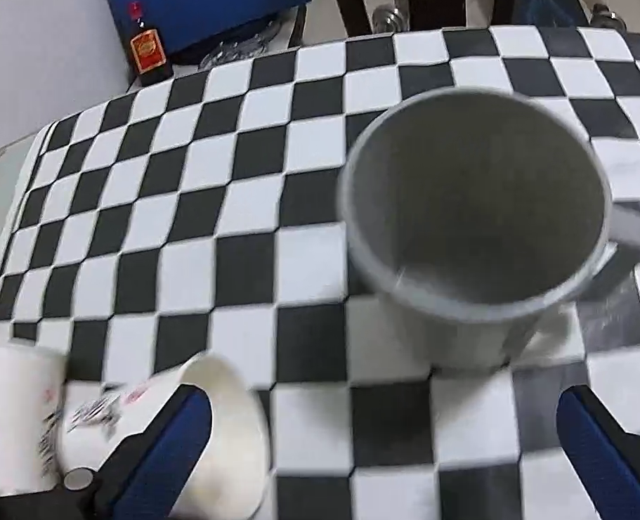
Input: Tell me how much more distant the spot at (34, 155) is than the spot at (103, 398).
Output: Subtracting the depth of the spot at (103, 398) from that of the spot at (34, 155) gives 7.9 inches.
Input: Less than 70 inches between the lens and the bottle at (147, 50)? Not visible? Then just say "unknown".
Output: yes
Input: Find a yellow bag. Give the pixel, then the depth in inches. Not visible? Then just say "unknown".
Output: unknown
